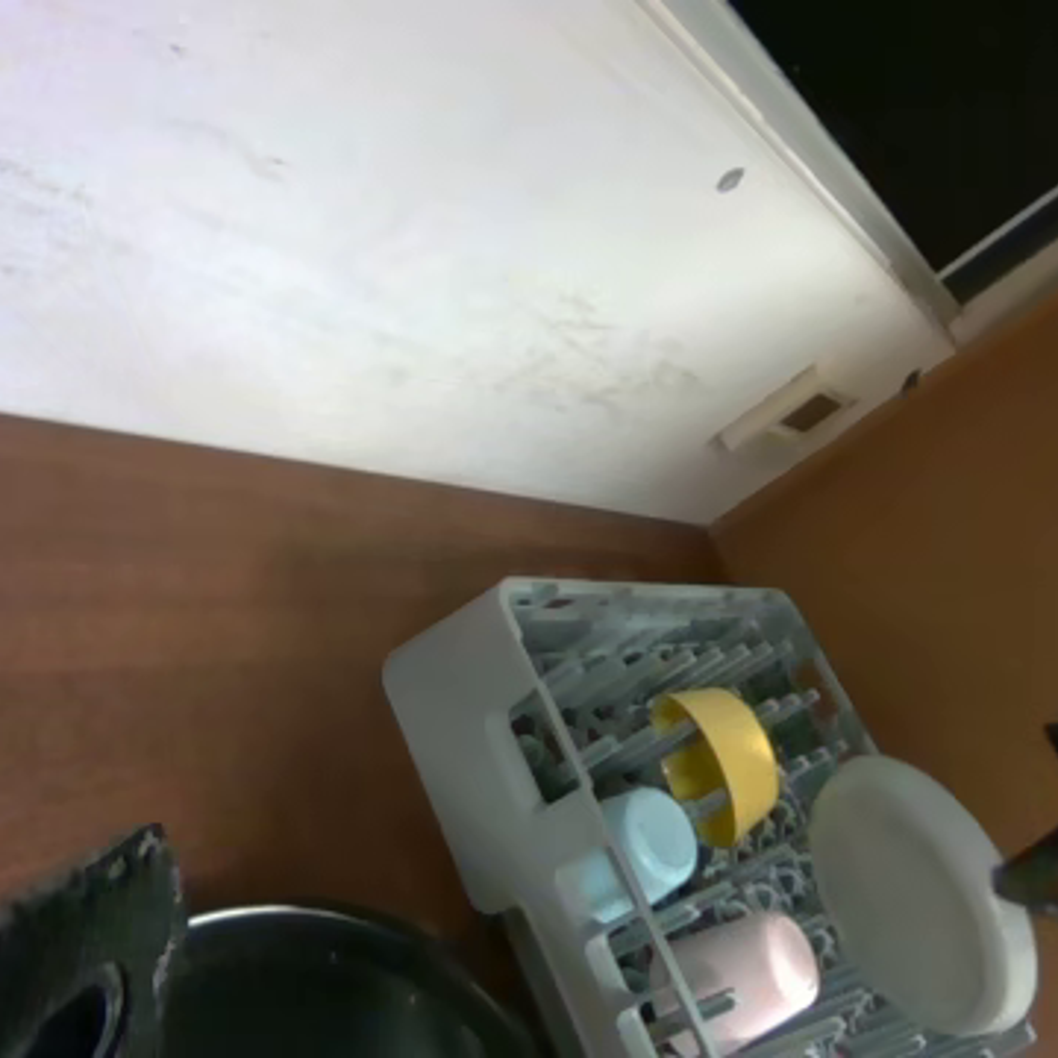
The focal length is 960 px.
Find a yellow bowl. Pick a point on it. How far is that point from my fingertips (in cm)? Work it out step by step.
Where the fingertips would meet: at (641, 870), depth: about 9.5 cm
Yellow bowl: at (724, 762), depth: about 65.1 cm
Forward = object depth - fingertip depth = 65.1 - 9.5 = 55.6 cm
Right of the fingertips: about 5.1 cm
Down from the fingertips: about 12.3 cm
Distance = sqrt(forward^2 + right^2 + down^2) = sqrt(55.6^2 + 5.1^2 + 12.3^2) = 57.2 cm
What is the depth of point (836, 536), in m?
1.121
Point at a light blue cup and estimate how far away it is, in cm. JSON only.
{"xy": [653, 827], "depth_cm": 54.5}
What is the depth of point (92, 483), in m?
0.508
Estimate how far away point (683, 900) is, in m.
0.605
